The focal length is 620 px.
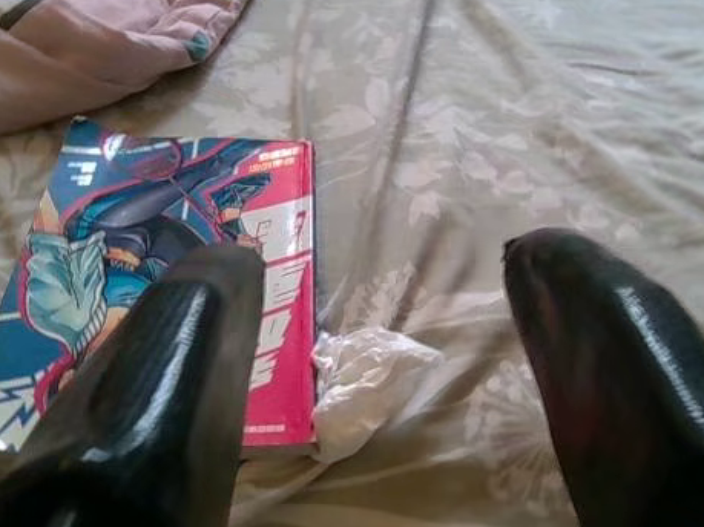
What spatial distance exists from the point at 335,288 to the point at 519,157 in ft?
0.551

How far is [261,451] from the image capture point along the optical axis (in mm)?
257

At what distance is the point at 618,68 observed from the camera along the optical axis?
0.488m

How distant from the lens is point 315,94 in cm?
44.5

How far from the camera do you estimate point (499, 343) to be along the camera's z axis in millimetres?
302

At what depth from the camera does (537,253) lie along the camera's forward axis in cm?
9.1

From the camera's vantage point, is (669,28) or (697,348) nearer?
(697,348)

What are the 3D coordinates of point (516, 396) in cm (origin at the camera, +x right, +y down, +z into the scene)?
(7.7, 6.3, 28.7)

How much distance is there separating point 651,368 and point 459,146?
36.3cm

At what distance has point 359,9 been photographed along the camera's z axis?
52.9cm

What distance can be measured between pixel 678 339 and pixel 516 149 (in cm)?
36.7

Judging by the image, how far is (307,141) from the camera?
394 mm

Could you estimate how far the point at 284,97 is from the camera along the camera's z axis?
1.453 feet

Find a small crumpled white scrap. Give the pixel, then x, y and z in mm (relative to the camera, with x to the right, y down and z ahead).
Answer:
[364, 377], at (5, 49, 262)

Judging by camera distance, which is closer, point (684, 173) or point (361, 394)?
point (361, 394)

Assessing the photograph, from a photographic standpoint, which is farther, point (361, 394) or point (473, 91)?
point (473, 91)

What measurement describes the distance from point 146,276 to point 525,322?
25.4 cm

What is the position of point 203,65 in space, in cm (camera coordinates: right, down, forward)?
(-10.8, -14.4, 45.9)
